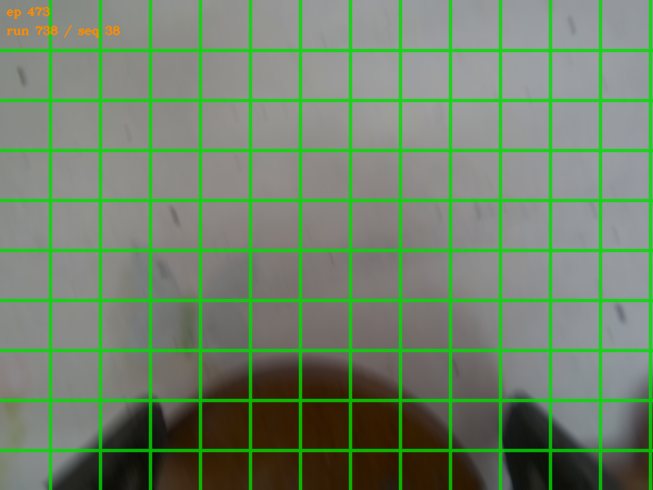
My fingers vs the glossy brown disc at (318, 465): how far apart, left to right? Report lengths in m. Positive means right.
-0.004
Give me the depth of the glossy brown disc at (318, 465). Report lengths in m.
0.092
